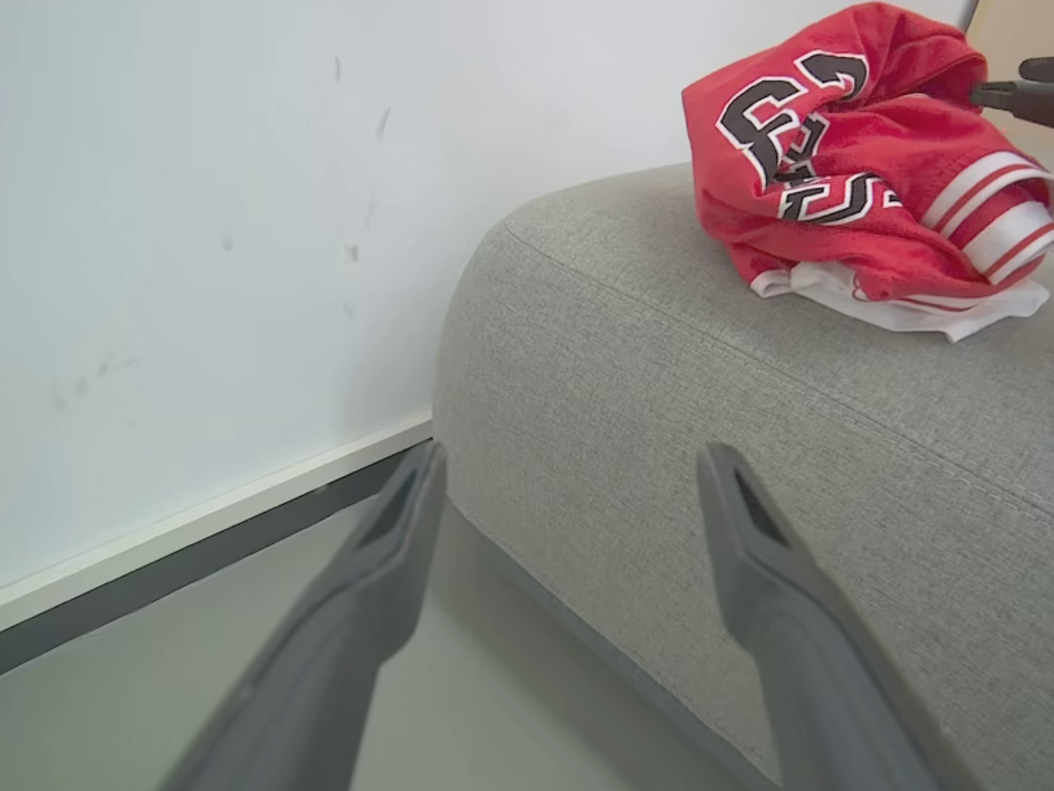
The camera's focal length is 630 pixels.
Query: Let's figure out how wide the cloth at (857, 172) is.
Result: About 0.178 m across.
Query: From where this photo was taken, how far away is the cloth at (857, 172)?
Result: About 0.284 m from the camera.
